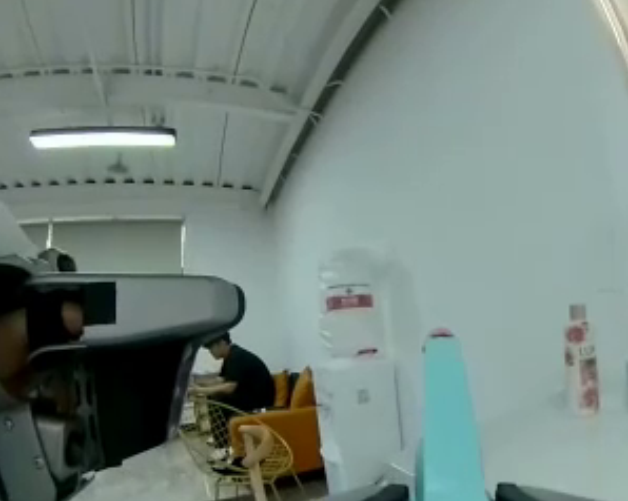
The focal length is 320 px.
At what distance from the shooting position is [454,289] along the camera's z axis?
0.95 m

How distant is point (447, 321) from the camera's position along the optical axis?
96.6 cm

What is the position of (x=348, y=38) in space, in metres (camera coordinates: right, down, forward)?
(0.114, -1.269, 1.871)

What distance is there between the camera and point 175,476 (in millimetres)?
2517

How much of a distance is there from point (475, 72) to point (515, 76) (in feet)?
0.66

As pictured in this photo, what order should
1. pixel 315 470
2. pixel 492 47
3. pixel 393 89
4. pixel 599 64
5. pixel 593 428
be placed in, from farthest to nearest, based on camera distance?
1. pixel 315 470
2. pixel 393 89
3. pixel 492 47
4. pixel 599 64
5. pixel 593 428

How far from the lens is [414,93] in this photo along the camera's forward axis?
1.32m

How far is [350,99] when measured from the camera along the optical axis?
2061 mm

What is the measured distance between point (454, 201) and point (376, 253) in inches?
21.82

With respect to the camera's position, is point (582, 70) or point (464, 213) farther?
point (464, 213)

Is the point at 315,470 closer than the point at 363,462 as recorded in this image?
No

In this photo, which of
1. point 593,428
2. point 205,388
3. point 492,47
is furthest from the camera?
point 205,388

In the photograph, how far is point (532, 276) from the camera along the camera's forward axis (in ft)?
2.16

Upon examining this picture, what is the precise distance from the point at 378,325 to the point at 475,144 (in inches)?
32.56

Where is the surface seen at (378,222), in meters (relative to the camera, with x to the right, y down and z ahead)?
(0.292, -0.138, 1.516)

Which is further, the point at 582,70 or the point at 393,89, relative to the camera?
the point at 393,89

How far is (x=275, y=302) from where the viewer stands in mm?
4040

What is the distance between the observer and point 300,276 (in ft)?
9.47

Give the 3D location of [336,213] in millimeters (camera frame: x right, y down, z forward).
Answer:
(132, -230, 2073)

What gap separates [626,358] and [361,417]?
40.18 inches

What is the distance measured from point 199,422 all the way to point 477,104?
3893 mm

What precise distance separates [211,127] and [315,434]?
2736mm

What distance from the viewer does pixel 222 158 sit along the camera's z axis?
3653mm
